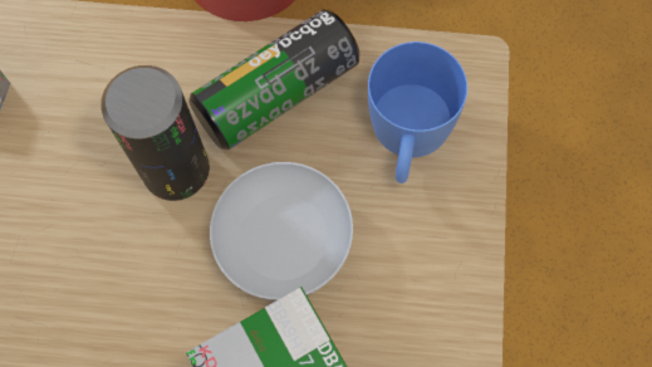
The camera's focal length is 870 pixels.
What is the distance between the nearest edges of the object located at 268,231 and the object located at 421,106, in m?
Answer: Around 0.04 m.
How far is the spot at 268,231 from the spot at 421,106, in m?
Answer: Around 0.16 m.
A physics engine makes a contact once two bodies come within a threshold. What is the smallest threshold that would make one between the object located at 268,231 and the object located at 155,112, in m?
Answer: Around 0.02 m.
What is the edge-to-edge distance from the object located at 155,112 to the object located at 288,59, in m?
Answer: Around 0.01 m.
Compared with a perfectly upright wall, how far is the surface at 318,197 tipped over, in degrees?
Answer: Around 59 degrees.
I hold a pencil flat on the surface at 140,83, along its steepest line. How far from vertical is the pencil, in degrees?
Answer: Around 90 degrees.
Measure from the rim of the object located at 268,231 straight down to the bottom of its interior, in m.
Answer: Around 0.02 m.
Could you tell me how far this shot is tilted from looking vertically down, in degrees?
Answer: Around 20 degrees.
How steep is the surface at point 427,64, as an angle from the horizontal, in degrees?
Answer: Around 86 degrees.
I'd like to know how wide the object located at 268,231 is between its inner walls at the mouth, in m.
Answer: Around 0.10 m.
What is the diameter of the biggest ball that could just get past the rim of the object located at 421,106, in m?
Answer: Around 0.07 m.
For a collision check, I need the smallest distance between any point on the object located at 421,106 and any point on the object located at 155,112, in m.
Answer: Around 0.13 m.
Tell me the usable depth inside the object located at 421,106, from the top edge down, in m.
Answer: Around 0.06 m.
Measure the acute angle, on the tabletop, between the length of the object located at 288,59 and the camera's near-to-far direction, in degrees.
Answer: Around 57 degrees.
